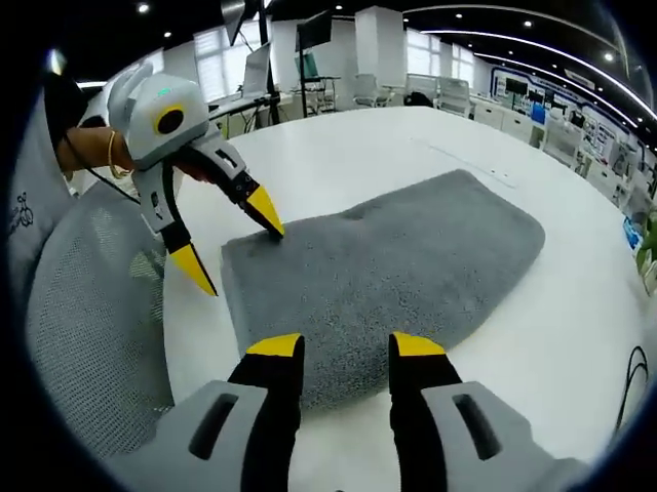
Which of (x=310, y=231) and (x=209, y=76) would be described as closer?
(x=310, y=231)

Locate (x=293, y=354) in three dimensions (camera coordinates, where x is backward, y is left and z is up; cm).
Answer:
(-8.5, 2.1, -5.1)

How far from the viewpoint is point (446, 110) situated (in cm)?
223.5

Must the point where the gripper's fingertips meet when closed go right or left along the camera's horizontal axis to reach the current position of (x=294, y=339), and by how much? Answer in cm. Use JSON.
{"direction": "left", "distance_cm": 3.4}

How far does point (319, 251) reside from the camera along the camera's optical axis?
0.717 feet

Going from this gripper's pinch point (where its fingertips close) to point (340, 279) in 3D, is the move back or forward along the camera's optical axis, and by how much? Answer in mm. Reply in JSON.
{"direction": "forward", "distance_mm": 64}

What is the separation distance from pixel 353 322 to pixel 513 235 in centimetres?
22.8

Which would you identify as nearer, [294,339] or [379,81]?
[294,339]

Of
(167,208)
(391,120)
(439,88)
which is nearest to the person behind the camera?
(167,208)

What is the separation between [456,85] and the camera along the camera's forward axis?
1971 mm

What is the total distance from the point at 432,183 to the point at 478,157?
0.805ft

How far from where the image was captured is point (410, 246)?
0.725 ft

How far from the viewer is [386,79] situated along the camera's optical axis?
338.5 centimetres

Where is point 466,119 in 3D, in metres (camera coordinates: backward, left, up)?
(-0.797, -0.607, 0.572)

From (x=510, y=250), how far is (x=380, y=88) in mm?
4008

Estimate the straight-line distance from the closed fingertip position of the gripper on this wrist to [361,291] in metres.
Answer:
0.06

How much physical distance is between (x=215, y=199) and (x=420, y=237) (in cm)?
33.0

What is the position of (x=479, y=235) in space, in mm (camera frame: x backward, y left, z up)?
(-223, -168, 4)

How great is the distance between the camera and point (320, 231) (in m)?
0.24

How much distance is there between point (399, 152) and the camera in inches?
16.65

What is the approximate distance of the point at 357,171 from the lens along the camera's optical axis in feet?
1.17

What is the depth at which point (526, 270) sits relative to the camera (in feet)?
0.58

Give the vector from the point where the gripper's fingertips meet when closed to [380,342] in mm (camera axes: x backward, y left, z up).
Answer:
(-15, -18, -20)

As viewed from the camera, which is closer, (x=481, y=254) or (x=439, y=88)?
(x=481, y=254)

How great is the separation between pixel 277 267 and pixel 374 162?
27.7 cm

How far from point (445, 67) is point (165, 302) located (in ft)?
22.62

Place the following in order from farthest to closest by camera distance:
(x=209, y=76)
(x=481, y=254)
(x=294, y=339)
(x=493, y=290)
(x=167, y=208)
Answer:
1. (x=209, y=76)
2. (x=481, y=254)
3. (x=493, y=290)
4. (x=167, y=208)
5. (x=294, y=339)
